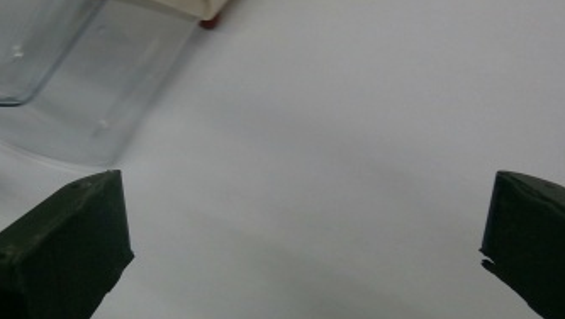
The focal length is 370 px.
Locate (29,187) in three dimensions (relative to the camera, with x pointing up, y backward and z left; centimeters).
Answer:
(-1.4, -17.9, 12.5)

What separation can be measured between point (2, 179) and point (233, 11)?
168 mm

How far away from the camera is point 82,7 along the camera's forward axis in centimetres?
25.8

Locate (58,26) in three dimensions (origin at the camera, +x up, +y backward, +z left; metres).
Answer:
(0.091, -0.248, 0.154)

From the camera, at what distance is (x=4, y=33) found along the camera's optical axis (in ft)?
0.807

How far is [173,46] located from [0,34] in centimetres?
12.5

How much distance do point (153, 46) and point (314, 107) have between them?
11.3 cm

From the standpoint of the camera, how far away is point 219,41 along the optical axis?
232mm

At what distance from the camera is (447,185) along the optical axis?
0.170 meters

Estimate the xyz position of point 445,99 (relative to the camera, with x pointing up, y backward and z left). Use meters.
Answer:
(0.032, -0.198, -0.087)

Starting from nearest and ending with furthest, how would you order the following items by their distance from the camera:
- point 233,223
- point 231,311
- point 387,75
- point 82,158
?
point 231,311 < point 233,223 < point 82,158 < point 387,75

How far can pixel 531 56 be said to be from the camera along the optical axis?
21.3 centimetres

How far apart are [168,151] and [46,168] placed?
6.3 cm

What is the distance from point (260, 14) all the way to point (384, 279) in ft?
0.599

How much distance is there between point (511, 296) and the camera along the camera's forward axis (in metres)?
0.142

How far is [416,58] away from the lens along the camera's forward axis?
21.6cm

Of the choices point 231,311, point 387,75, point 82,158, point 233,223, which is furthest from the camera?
point 387,75

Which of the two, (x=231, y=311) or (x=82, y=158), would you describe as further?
(x=82, y=158)

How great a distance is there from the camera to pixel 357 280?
0.148 meters

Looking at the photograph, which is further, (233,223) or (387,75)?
(387,75)

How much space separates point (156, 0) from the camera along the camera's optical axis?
22.8cm

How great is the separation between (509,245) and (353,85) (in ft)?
0.451

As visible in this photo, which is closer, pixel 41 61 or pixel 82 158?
pixel 82 158
